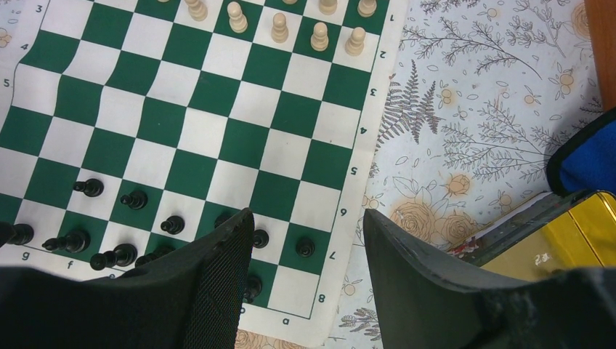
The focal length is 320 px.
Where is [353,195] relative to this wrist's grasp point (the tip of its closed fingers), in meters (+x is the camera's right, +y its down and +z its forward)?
(0.038, -0.003, 0.123)

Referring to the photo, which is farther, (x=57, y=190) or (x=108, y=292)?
(x=57, y=190)

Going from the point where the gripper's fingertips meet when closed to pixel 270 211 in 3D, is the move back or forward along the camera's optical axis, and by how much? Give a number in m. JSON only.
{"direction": "forward", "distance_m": 0.120}

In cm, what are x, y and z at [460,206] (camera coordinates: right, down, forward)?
(13.2, 2.5, 27.7)

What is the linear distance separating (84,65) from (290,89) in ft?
0.602

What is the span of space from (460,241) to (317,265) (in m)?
0.127

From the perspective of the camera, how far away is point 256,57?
0.281 meters

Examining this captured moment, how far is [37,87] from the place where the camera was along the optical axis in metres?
0.271

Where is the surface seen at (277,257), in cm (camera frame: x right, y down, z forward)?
(-2.9, 6.7, 26.6)

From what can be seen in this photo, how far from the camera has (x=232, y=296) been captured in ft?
0.359

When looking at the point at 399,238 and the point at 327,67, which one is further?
the point at 327,67

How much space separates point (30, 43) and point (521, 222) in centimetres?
44.0

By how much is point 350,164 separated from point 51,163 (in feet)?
0.843

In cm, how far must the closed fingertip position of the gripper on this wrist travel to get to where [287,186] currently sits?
12.4

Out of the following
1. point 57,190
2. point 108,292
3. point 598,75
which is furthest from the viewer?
point 598,75

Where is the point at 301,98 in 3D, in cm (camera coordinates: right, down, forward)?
(-0.8, -7.1, 27.9)

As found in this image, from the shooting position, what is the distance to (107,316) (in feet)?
0.158

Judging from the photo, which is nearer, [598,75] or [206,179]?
[206,179]

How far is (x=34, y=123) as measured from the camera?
26.9 centimetres

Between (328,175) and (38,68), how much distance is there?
0.271 metres

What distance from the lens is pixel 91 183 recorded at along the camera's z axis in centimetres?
26.0

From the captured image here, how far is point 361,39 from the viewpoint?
0.264 metres

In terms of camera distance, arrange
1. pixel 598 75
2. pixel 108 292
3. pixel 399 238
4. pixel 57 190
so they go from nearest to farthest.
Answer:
1. pixel 108 292
2. pixel 399 238
3. pixel 57 190
4. pixel 598 75

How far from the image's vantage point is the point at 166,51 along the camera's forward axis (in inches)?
10.98

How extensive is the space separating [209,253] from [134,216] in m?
0.213

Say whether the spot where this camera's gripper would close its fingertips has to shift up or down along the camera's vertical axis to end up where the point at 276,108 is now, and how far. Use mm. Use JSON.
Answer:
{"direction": "up", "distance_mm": 79}

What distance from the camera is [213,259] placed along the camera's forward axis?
8.8 cm
